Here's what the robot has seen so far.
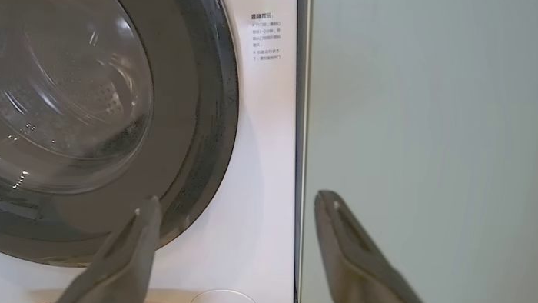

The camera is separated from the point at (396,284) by 7.5 cm.
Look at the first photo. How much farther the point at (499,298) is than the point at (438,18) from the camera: 24.7 cm.
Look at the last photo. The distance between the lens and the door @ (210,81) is 38.2 cm.
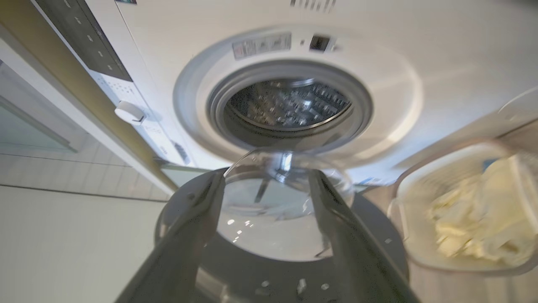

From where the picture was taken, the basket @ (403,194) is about 53.9 cm away.
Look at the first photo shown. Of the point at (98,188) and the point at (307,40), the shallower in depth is the point at (307,40).
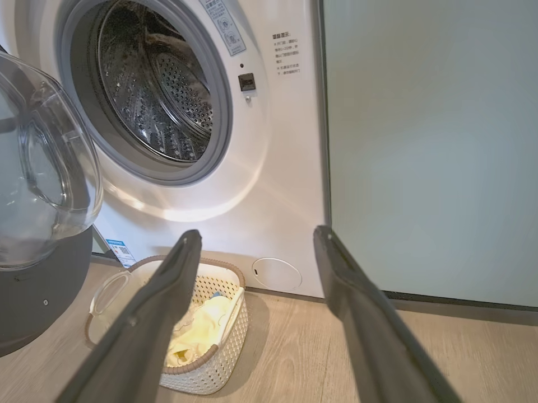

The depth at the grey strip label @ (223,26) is 34.6 cm.
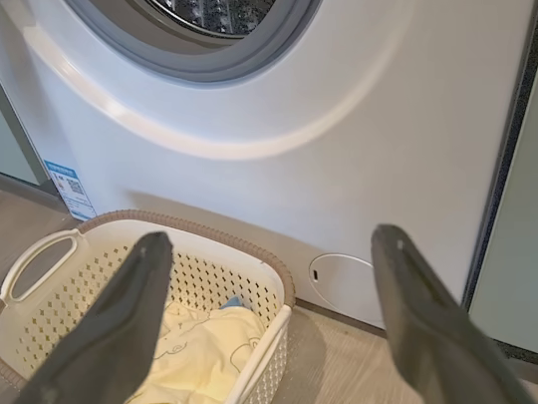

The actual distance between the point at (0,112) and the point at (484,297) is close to 66.1 cm.
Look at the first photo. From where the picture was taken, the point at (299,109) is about 43.2 cm away.
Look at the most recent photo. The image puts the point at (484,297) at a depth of 46.2 cm.
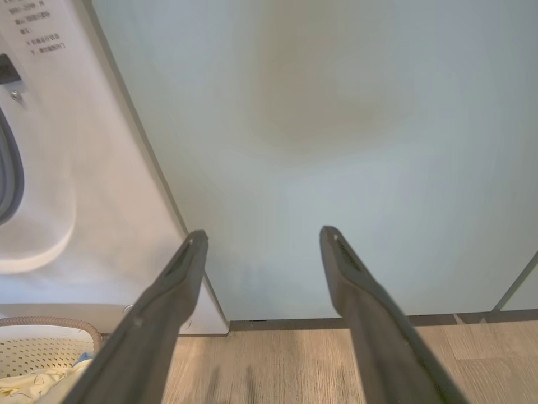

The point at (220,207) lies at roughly 28.4 cm from the camera.
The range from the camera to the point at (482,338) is 46.6 cm.
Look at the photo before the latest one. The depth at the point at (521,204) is 37.2 cm.
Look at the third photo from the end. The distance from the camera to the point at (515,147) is 32.7 cm.
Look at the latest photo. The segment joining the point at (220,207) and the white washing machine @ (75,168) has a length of 14.4 cm.
